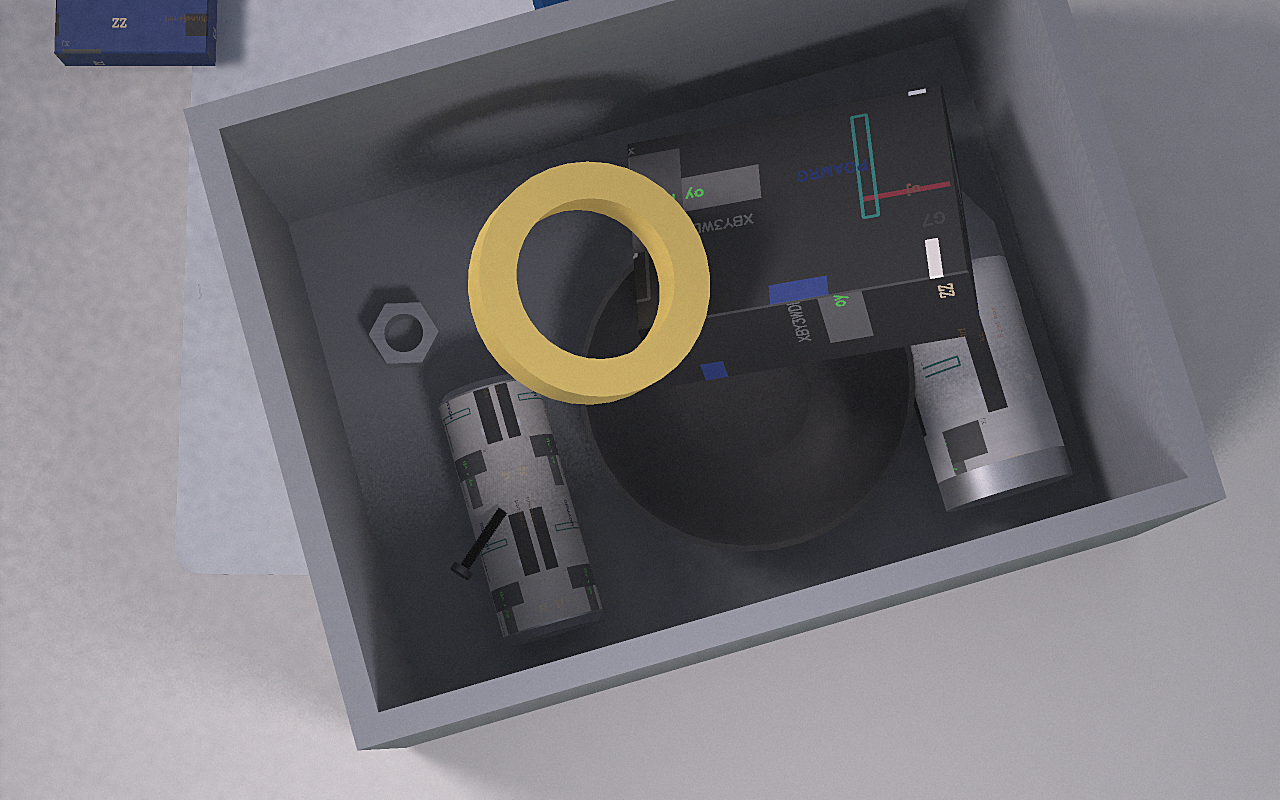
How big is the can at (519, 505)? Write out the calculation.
Actual size ~ 13.5 cm
Edge pixels: (483, 380), (556, 634)
Apparent size = sqrt((556 - 483)**2 + (634 - 380)**2) = 264 px
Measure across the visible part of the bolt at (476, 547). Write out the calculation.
Actual size ~ 4.0 cm
Edge pixels: (458, 575), (501, 510)
Apparent size = sqrt((501 - 458)**2 + (575 - 510)**2) = 78 px
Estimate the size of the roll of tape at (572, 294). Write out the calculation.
Actual size ~ 11.4 cm
Edge pixels: (493, 355), (684, 211)
Apparent size = sqrt((684 - 493)**2 + (355 - 211)**2) = 239 px
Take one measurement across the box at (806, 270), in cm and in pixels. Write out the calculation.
Actual size ~ 12.7 cm
Edge pixels: (781, 115), (822, 360)
Apparent size = sqrt((822 - 781)**2 + (360 - 115)**2) = 248 px
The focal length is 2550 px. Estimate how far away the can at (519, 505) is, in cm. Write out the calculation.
Distance from the camera = focal length * actual size / apparent size = 2550 * 13.5 / 264 = 130.4 cm
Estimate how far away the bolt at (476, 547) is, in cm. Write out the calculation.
Distance from the camera = focal length * actual size / apparent size = 2550 * 4.0 / 78 = 130.8 cm
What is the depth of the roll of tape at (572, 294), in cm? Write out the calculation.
Distance from the camera = focal length * actual size / apparent size = 2550 * 11.4 / 239 = 121.6 cm
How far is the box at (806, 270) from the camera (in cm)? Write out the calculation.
Distance from the camera = focal length * actual size / apparent size = 2550 * 12.7 / 248 = 130.6 cm
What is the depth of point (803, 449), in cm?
134.5
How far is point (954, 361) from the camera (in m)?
1.294
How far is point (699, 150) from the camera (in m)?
1.273
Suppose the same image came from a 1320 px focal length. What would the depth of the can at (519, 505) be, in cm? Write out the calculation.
Distance from the camera = focal length * actual size / apparent size = 1320 * 13.5 / 264 = 67.5 cm
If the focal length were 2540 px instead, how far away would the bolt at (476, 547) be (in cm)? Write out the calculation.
Distance from the camera = focal length * actual size / apparent size = 2540 * 4.0 / 78 = 130.3 cm
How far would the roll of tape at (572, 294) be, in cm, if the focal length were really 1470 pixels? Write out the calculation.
Distance from the camera = focal length * actual size / apparent size = 1470 * 11.4 / 239 = 70.1 cm
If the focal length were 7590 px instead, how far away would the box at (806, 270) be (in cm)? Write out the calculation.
Distance from the camera = focal length * actual size / apparent size = 7590 * 12.7 / 248 = 388.7 cm
